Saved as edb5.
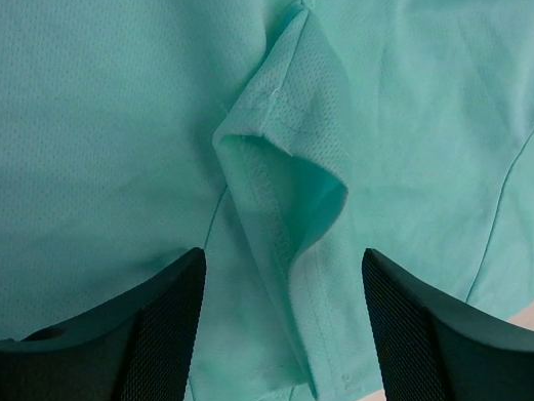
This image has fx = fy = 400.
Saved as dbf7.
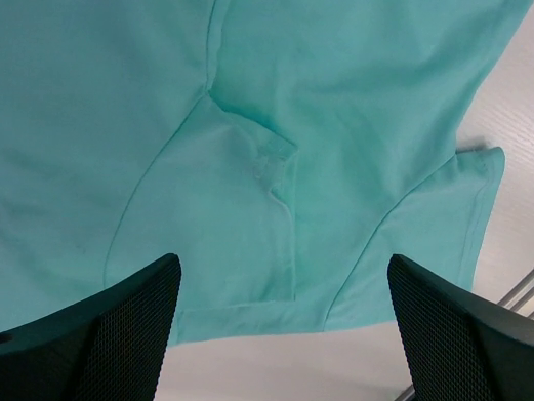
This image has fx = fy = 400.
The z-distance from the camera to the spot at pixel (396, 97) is 23.7 cm.
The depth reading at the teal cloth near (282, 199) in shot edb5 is 15.5 cm.
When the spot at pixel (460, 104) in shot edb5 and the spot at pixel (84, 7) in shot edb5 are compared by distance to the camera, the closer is the spot at pixel (84, 7) in shot edb5.
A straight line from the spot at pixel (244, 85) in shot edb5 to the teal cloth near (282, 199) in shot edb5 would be 4.4 cm long.
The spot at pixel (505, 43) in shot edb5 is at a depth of 19.1 cm.
